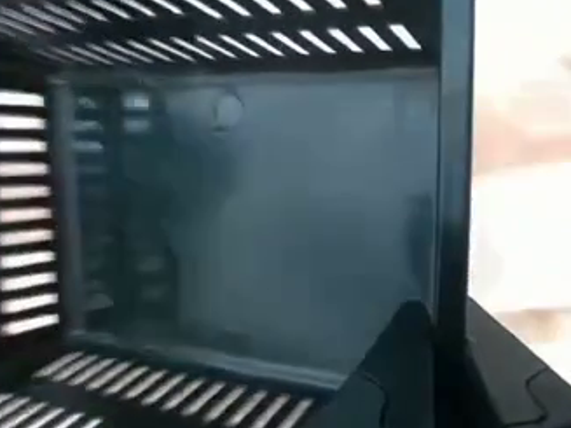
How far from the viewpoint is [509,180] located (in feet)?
0.58

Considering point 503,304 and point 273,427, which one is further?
point 503,304

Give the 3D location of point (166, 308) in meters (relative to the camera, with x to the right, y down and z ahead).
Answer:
(-0.038, 0.031, 0.192)

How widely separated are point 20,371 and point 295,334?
0.09m

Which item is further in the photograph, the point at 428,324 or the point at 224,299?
the point at 224,299

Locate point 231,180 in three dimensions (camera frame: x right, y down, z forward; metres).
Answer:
(-0.016, -0.010, 0.180)

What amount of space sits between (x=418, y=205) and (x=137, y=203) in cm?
9.4

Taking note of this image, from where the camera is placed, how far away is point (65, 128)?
0.665ft

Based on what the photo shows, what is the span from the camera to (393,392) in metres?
0.07

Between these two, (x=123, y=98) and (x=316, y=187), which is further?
(x=123, y=98)

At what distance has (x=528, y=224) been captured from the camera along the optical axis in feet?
0.58

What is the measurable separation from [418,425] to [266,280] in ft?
0.39

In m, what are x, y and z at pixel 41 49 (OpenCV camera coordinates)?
(-0.068, -0.047, 0.175)

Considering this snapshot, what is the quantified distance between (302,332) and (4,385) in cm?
9.0

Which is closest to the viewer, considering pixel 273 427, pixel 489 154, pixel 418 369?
pixel 418 369

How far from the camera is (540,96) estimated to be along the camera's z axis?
0.17m

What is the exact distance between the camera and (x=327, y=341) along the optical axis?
6.62 inches

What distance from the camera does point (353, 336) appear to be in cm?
16.5

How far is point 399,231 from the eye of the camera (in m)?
0.16

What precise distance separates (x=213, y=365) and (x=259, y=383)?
18mm

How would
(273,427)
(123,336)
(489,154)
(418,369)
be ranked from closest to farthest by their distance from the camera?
(418,369) < (273,427) < (489,154) < (123,336)

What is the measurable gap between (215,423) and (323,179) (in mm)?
73

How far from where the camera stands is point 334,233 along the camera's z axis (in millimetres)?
166
